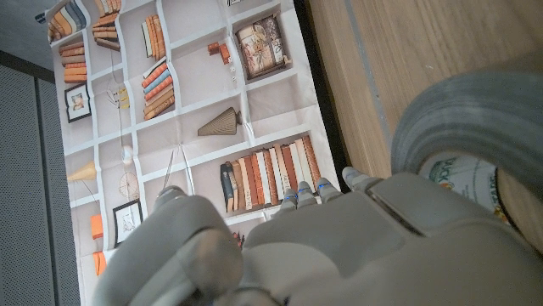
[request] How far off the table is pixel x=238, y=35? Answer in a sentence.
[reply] Measured up from the table, pixel x=238, y=35 is at 20.2 centimeters.
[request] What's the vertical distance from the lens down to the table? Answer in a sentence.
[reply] The lens's height over the table is 12.1 centimeters.
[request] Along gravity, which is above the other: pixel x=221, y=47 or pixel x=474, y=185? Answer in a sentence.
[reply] The one that's higher is pixel x=221, y=47.
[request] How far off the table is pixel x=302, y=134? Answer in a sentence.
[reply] Measured up from the table, pixel x=302, y=134 is at 9.9 centimeters.
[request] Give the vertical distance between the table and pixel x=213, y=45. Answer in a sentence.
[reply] Relative to the table, the height of pixel x=213, y=45 is 28.0 centimeters.
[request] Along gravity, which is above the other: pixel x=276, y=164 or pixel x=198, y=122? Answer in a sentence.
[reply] The one that's higher is pixel x=198, y=122.
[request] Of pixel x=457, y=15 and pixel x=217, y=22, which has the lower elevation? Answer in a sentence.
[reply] The one that's lower is pixel x=457, y=15.
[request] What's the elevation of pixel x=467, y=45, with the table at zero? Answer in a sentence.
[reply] Pixel x=467, y=45 is 0.0 centimeters above the table.
